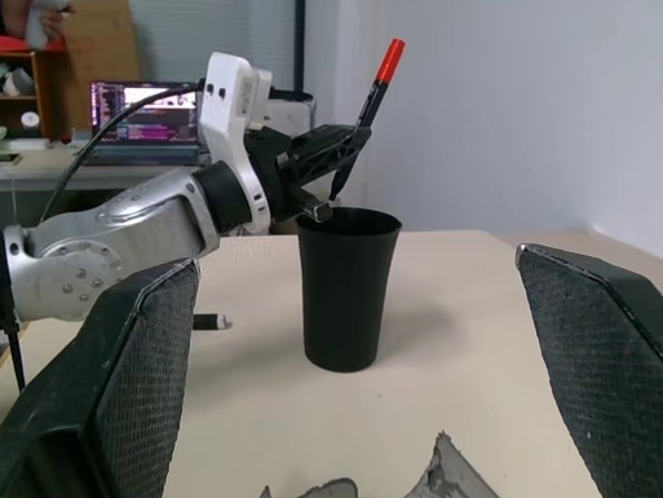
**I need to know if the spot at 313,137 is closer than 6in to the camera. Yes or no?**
No.

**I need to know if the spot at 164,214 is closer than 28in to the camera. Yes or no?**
Yes.

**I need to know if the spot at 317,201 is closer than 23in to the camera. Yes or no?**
Yes.

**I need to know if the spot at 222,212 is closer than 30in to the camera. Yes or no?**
Yes.

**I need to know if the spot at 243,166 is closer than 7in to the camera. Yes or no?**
No.

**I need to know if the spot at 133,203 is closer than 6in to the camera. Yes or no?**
No.

